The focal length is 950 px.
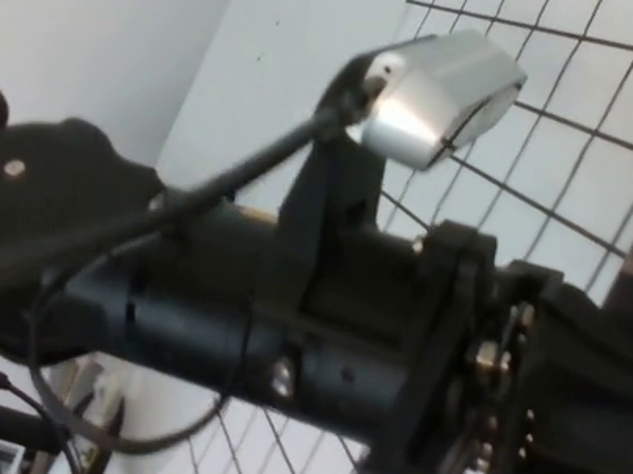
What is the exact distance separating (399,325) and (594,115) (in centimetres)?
20.3

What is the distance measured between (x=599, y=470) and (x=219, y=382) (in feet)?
0.351

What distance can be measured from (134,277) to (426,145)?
10.2 centimetres

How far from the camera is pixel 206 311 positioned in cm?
27.6

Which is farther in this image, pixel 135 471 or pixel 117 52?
pixel 117 52

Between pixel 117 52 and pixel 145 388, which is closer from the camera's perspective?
pixel 145 388

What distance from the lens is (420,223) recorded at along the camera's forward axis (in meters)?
0.526

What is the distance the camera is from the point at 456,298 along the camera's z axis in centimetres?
26.0

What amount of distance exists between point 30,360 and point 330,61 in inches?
19.98

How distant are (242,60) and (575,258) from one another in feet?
2.290

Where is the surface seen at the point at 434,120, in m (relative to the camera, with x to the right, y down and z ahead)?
(0.029, -0.029, 0.236)

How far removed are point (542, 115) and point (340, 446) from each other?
0.204 m

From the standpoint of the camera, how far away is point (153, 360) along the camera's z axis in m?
0.287

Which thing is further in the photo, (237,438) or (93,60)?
(93,60)

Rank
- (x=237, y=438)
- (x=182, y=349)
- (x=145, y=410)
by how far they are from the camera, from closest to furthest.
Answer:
(x=182, y=349) → (x=237, y=438) → (x=145, y=410)

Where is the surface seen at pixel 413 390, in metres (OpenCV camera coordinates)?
(0.025, 0.039, 0.243)

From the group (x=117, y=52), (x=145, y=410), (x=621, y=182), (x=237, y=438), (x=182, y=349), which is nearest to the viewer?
(x=182, y=349)

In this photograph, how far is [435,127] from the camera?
234 mm

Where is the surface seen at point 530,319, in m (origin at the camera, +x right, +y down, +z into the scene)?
(0.061, 0.023, 0.269)

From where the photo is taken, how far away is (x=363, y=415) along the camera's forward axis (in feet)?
0.837

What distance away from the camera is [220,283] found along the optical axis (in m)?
0.278

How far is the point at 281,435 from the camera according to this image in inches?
22.88

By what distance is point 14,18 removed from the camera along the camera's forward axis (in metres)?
1.301
